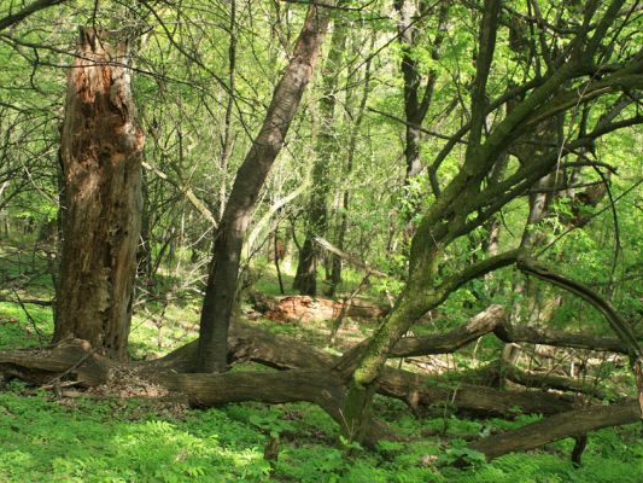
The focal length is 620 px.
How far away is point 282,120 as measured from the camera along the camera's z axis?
27.1 ft

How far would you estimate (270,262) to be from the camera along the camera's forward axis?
33446 mm

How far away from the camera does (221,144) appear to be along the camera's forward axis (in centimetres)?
1155

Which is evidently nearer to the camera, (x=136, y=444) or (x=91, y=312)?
(x=136, y=444)

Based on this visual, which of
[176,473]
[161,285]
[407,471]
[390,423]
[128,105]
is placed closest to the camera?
[176,473]

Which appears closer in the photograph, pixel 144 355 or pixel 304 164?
pixel 144 355

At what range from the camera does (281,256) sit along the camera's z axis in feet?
102

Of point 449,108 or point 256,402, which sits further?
point 449,108

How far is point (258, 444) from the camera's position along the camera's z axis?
660cm

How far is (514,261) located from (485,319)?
81.5 inches

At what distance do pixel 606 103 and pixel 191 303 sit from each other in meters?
12.1

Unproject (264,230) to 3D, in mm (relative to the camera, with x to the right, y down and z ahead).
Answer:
(-1247, -252, 13561)

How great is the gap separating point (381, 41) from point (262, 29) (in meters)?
3.74

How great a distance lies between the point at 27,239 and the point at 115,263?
1856 centimetres

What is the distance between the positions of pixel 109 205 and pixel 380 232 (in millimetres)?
9497

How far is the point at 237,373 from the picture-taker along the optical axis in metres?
7.82

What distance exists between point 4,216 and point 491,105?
18.6 metres

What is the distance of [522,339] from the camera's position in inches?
309

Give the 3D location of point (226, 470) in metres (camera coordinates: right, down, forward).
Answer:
(-0.82, 1.96, 5.29)

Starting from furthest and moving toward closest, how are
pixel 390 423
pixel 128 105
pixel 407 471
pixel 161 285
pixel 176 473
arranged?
pixel 161 285 > pixel 390 423 > pixel 128 105 > pixel 407 471 > pixel 176 473

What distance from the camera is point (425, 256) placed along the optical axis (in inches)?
219

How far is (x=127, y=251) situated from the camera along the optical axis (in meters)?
7.59

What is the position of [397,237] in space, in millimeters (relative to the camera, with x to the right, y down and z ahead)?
(1805, -100, 14763)
